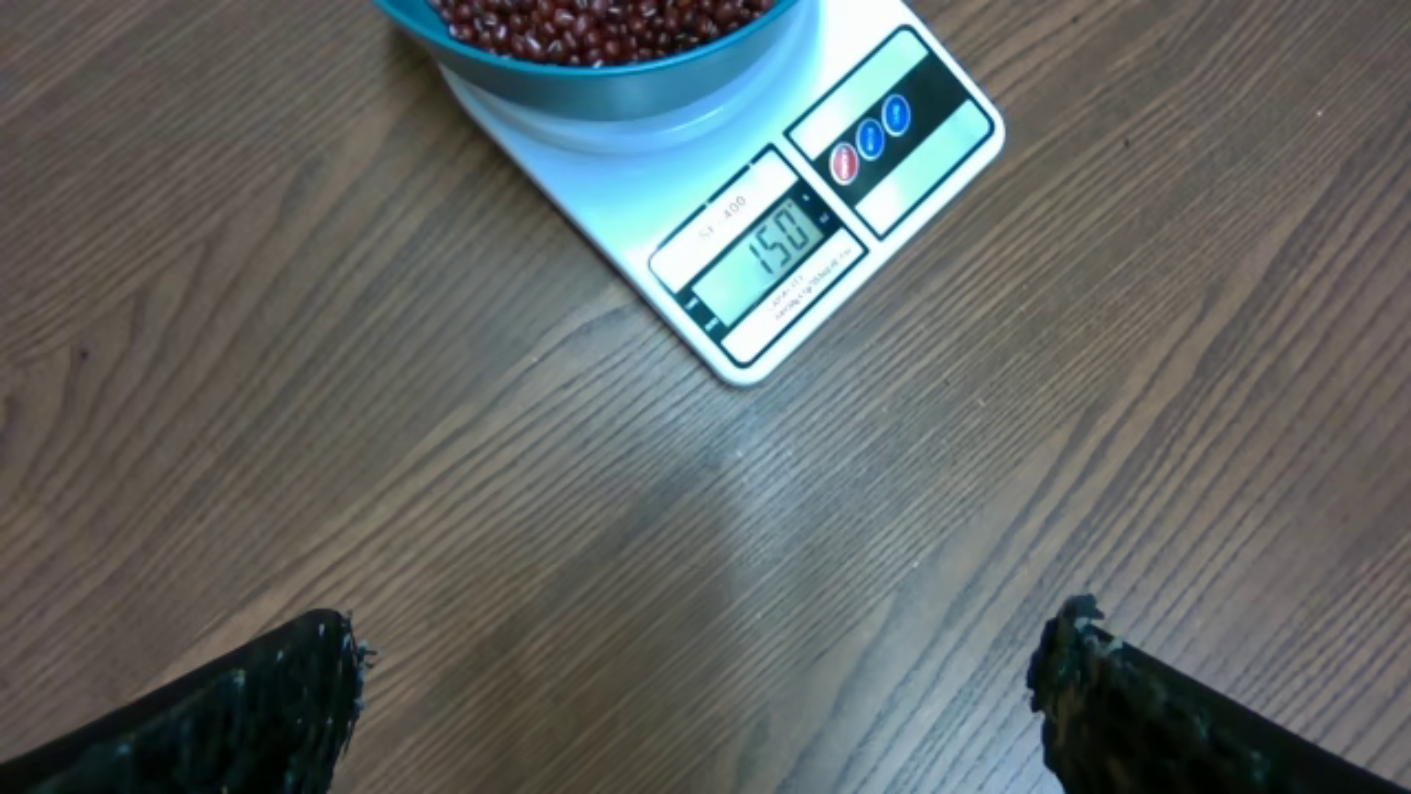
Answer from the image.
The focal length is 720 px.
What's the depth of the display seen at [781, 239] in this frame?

26.9 cm or so.

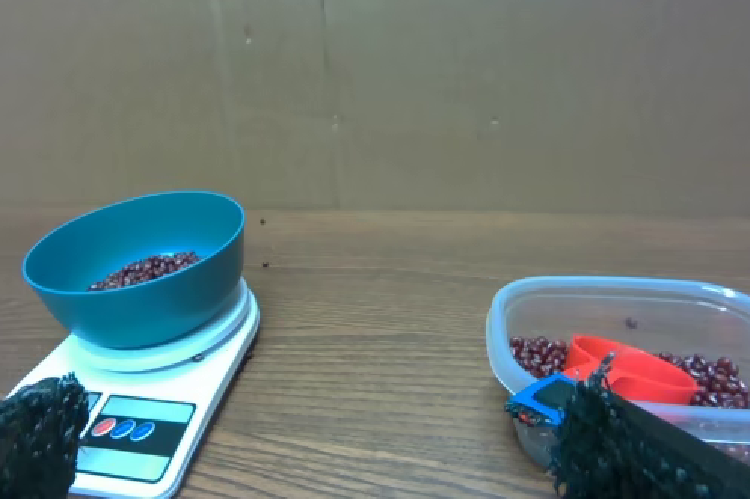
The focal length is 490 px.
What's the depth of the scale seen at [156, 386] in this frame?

34.0 cm or so.

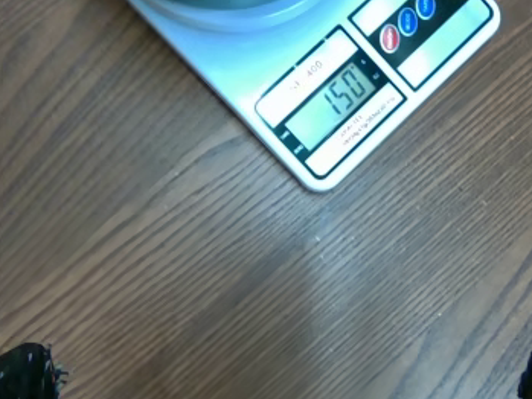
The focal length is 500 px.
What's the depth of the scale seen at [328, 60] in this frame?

26.9 cm or so.

